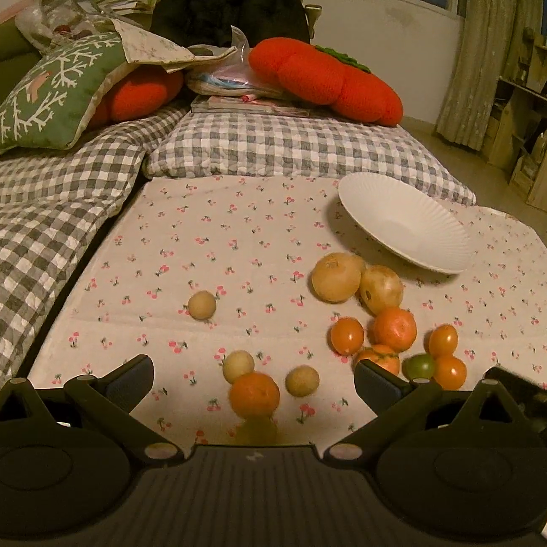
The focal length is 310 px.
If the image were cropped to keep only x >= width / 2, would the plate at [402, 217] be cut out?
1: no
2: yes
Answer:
1
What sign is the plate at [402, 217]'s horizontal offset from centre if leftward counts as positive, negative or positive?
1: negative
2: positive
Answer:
1
